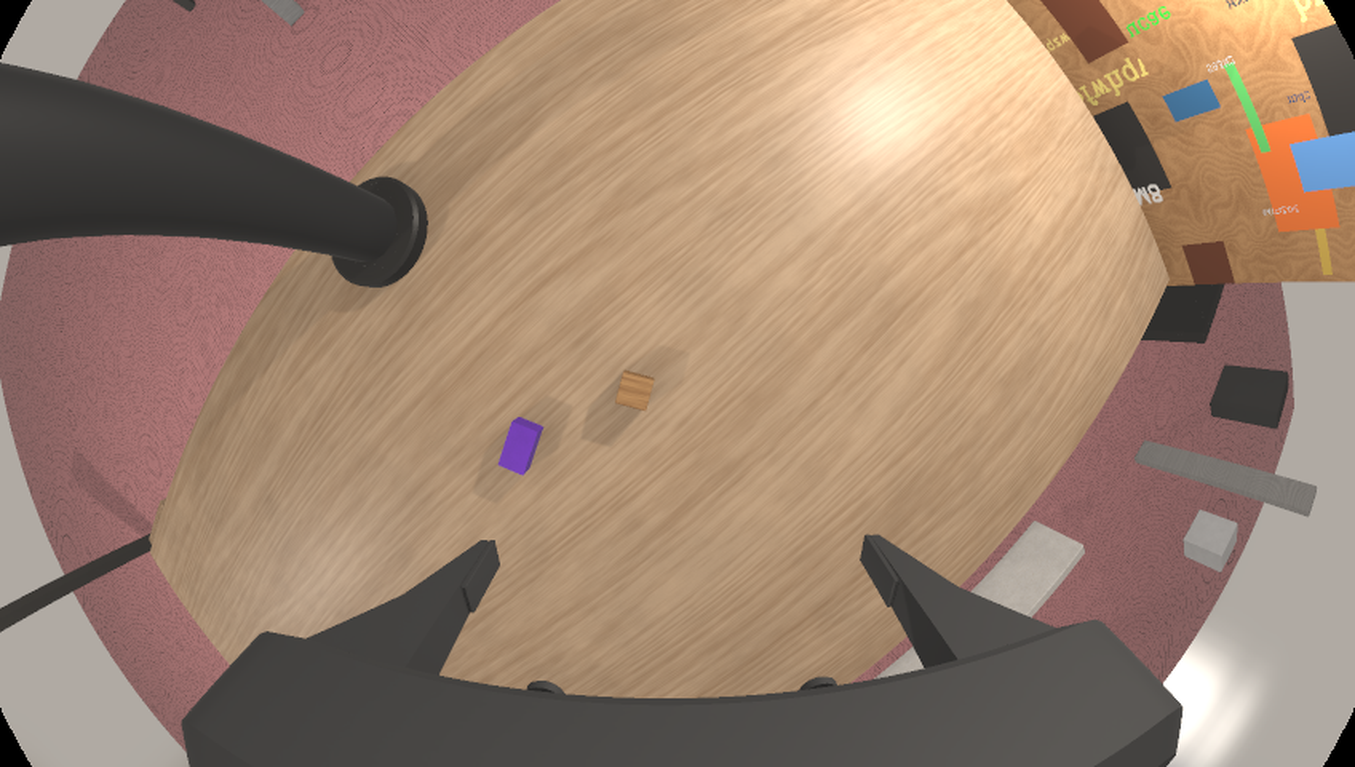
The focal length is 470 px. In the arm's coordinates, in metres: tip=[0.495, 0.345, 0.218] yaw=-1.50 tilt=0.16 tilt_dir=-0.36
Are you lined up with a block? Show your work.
Block: pixel (635, 390)
Going straight down, the gripper lands at: (656, 408)
Offset right in the picture ≈ -0.015 m
Offset up in the picture ≈ 0.016 m
Picture right, in the arm's axes = (cos(yaw), sin(yaw)) = (cos(-1.50), sin(-1.50)) = (0.071, -0.997)
Picture up, in the arm's axes = (-sin(yaw), cos(yaw)) = (0.997, 0.071)
Move = offset right × picture right + offset up × picture up = -0.015 × (0.071, -0.997) + 0.016 × (0.997, 0.071) = (0.015, 0.016) m
Target = tip + move = (0.495, 0.345) + (0.015, 0.016) = (0.510, 0.361) m
Distance to move = √(0.015² + 0.016²) = 0.022 m
Lined up (within 0.02 m)? 0.022 ≥ 0.02, so no
